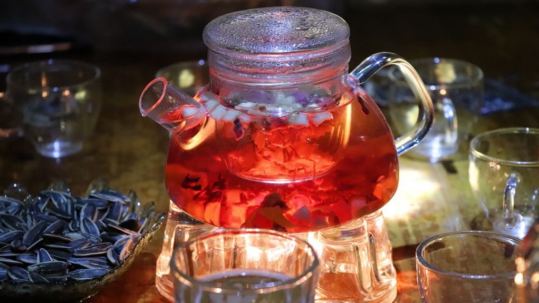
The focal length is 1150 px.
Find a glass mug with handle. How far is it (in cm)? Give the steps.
Location: (445, 101)
Opposite edges: (426, 158), (450, 59)
Span in pixels = √((450 - 426)² + (158 - 59)²) = 102 px
Physical span ≈ 7.7 cm
Distance from the camera = focal length × physical span / span in pixels = 1150 × 7.7 / 102 = 86.8 cm
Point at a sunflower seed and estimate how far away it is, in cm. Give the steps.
Location: (86, 274)
Opposite edges: (66, 276), (107, 271)
Span in pixels = √((107 - 66)² + (276 - 271)²) = 41 px
Physical span ≈ 2.3 cm
Distance from the camera = focal length × physical span / span in pixels = 1150 × 2.3 / 41 = 64.5 cm
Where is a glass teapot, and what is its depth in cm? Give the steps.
Location: (281, 125)
Opposite edges: (143, 115), (430, 121)
Span in pixels = √((430 - 143)² + (121 - 115)²) = 287 px
Physical span ≈ 15.7 cm
Distance from the camera = focal length × physical span / span in pixels = 1150 × 15.7 / 287 = 62.9 cm
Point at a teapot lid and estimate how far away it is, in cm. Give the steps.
Location: (275, 31)
Opposite edges: (203, 33), (348, 28)
Span in pixels = √((348 - 203)² + (33 - 28)²) = 145 px
Physical span ≈ 8.0 cm
Distance from the camera = focal length × physical span / span in pixels = 1150 × 8.0 / 145 = 63.4 cm
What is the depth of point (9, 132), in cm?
92.4
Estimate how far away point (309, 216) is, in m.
0.62
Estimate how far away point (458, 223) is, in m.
0.75
